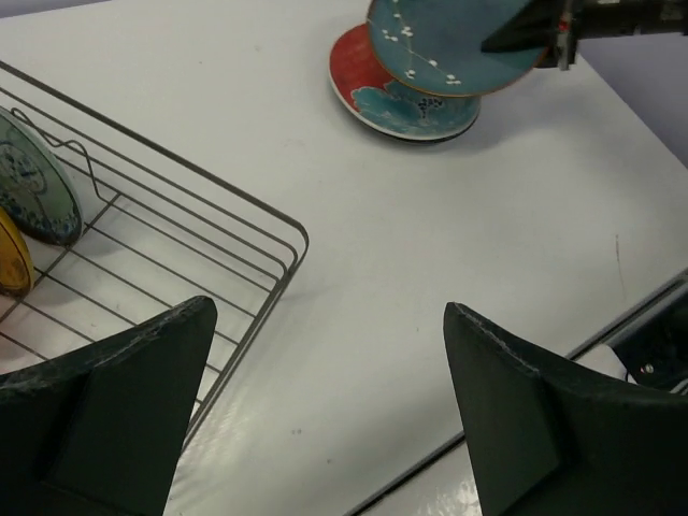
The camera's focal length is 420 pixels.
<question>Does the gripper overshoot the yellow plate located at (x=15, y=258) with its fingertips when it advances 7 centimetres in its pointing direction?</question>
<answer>no</answer>
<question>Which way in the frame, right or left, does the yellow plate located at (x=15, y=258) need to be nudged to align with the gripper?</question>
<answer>right</answer>
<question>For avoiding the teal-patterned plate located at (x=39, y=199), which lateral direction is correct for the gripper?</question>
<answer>right</answer>
